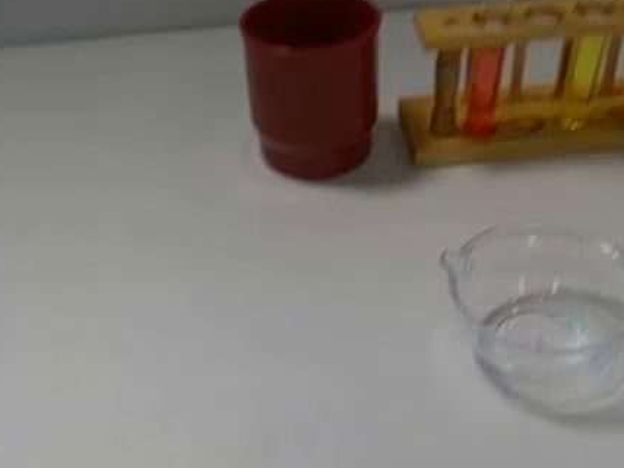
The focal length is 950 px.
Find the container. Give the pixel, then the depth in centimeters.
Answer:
[548, 313], 46.7 centimeters

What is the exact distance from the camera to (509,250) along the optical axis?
0.503 m

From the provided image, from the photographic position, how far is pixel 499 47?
541 mm

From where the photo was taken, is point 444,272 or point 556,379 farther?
point 444,272

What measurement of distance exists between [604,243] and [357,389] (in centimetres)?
15.9

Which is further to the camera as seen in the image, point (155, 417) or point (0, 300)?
point (0, 300)

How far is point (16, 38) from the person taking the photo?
744 mm

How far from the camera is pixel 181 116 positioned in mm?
635

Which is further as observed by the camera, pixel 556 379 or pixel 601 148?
pixel 601 148

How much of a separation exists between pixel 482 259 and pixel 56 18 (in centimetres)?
41.6

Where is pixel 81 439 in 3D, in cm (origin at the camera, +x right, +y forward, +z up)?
(-10.5, 42.2, -9.3)

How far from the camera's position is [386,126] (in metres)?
0.609

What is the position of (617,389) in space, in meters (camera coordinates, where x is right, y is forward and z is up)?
(0.137, 0.428, -0.070)

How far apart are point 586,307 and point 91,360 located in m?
0.245

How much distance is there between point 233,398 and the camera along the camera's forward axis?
1.433ft

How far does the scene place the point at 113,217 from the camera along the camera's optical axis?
55.2 centimetres

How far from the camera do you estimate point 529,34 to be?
52.3cm

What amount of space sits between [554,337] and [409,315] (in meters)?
0.070
